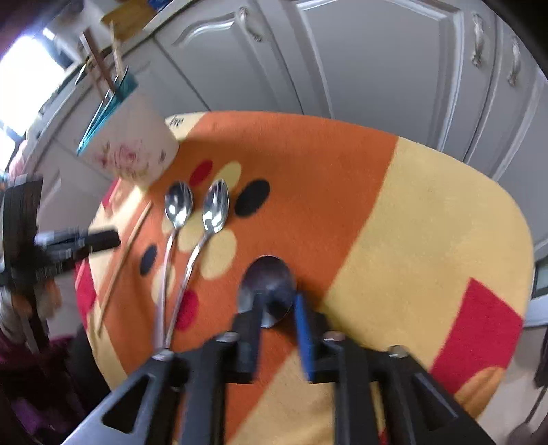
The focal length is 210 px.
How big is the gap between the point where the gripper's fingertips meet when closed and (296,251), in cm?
3.5

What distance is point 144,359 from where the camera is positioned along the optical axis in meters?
0.15

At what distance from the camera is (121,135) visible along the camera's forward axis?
161 millimetres

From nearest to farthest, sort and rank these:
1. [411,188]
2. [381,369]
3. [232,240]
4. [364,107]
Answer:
[381,369] < [411,188] < [232,240] < [364,107]

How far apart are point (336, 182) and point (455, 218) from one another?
93 millimetres

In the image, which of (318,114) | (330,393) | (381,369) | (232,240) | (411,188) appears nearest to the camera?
(381,369)

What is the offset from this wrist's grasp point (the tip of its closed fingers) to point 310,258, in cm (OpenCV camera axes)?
(2.1, -2.6, 0.6)

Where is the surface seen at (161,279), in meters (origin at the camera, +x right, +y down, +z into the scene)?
(-0.107, 0.034, 0.175)

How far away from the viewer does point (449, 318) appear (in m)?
0.09

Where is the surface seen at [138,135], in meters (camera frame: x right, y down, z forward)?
(-0.155, -0.122, 0.179)

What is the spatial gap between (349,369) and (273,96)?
2.103ft

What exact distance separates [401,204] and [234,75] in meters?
0.62

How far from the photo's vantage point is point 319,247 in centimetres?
13.5

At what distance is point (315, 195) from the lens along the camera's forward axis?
0.15 metres

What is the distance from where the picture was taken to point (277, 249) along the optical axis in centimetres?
14.5

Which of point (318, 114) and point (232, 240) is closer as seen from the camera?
point (232, 240)

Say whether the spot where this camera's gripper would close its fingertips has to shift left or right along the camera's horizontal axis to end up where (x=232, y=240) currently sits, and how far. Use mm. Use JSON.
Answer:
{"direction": "left", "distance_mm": 35}

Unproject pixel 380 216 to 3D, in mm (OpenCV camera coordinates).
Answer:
(69, -17, 127)

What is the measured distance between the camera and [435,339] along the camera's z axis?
0.09m

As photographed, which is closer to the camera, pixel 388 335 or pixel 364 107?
pixel 388 335

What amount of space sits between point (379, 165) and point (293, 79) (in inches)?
17.25

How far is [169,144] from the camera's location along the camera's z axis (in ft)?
0.75

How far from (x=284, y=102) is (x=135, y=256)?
54.7 cm

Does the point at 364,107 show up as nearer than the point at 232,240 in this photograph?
No

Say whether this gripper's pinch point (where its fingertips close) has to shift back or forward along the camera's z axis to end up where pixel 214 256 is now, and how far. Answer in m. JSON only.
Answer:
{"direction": "forward", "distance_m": 0.032}

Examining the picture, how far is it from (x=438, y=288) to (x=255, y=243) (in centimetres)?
12.9

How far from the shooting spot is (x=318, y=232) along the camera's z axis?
139 mm
